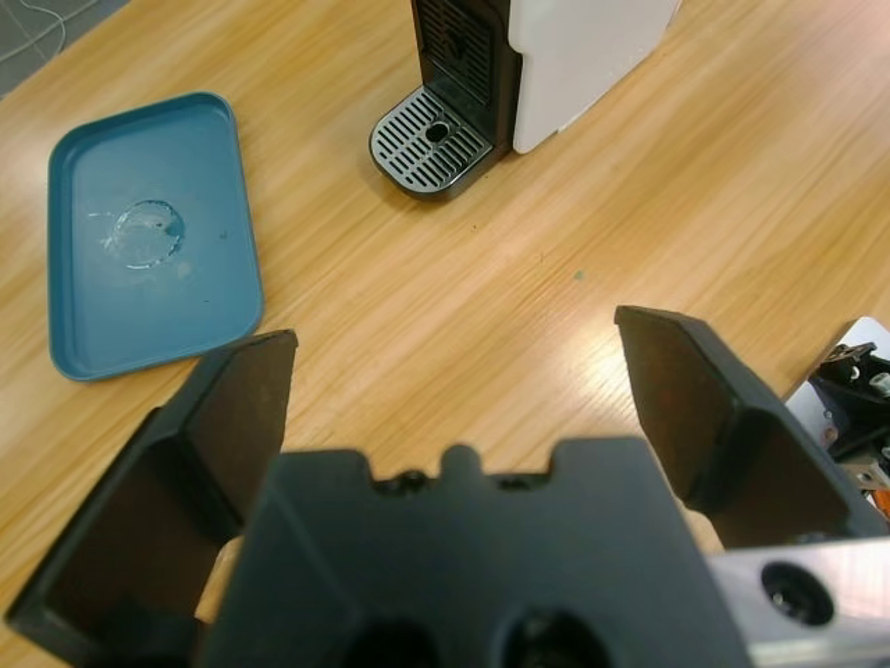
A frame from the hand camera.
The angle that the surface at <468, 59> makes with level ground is 86 degrees.
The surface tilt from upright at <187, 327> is 90 degrees.
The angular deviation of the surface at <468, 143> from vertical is 88 degrees.
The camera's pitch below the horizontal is 74 degrees.
